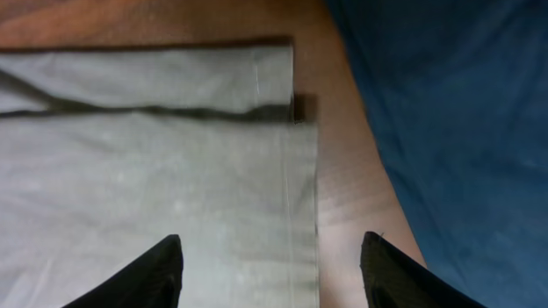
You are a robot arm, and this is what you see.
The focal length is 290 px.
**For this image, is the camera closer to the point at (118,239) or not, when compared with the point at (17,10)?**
no

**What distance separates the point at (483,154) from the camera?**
about 168 millimeters

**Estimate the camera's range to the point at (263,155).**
about 176 millimeters

